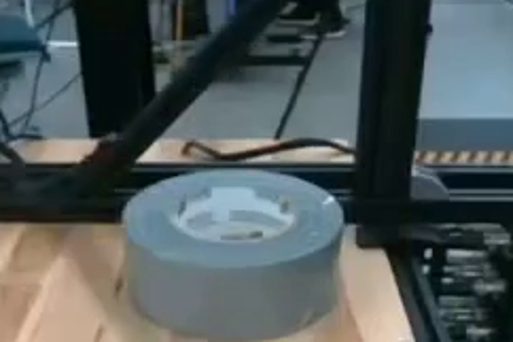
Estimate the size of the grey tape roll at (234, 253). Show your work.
True span ~ 12.8 cm
Opposite edges: (126, 254), (338, 254)
Apparent span = 338 - 126 = 212 px
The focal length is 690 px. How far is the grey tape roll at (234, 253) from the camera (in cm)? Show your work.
Distance = focal length * true span / apparent span = 690 * 12.8 / 212 = 41.7 cm
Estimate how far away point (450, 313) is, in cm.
56.4
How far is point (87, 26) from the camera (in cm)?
90.4
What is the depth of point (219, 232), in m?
0.434
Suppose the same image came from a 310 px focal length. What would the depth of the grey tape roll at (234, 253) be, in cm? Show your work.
Distance = focal length * true span / apparent span = 310 * 12.8 / 212 = 18.7 cm
